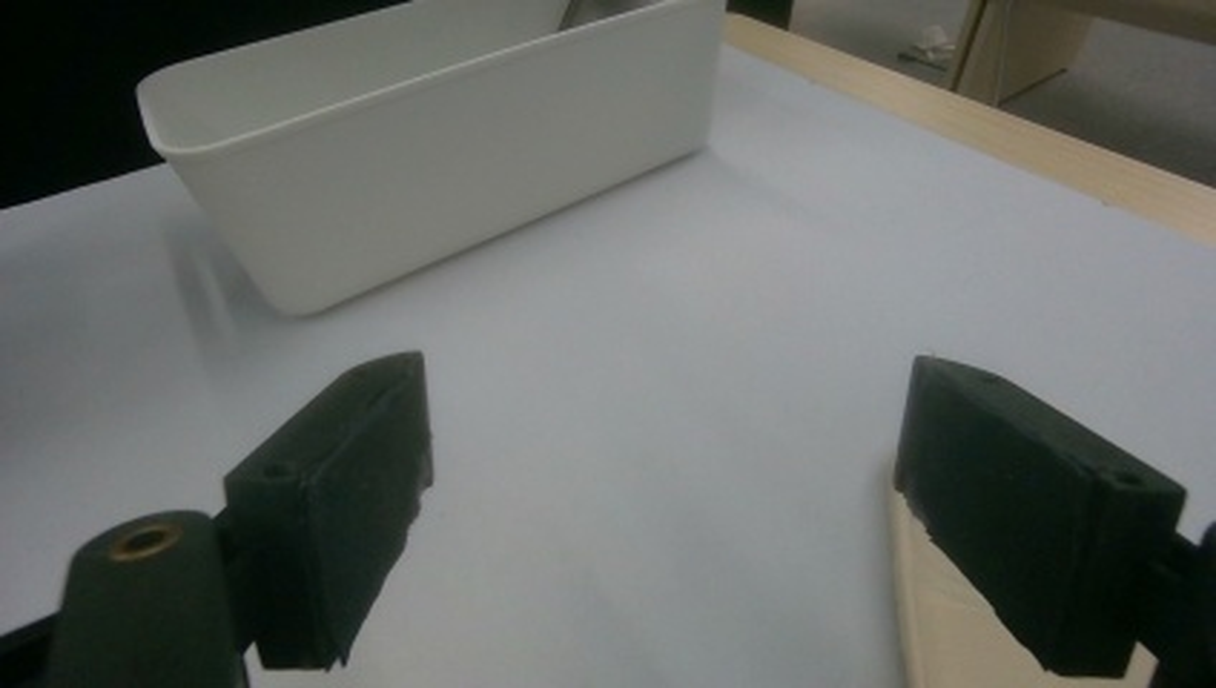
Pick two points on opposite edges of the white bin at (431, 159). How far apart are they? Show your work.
Real size ~ 25.5 cm
Edges: (199, 200), (714, 63)
Size in pixels = sqrt((714 - 199)**2 + (200 - 63)**2) = 533 px
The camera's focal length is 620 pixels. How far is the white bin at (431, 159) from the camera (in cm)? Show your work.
Distance from the camera = focal length * real size / size in pixels = 620 * 25.5 / 533 = 29.7 cm
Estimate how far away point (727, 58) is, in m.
0.47
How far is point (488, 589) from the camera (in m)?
0.20
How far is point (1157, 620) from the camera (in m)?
0.06
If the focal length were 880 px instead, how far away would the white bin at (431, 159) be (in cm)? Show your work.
Distance from the camera = focal length * real size / size in pixels = 880 * 25.5 / 533 = 42.1 cm
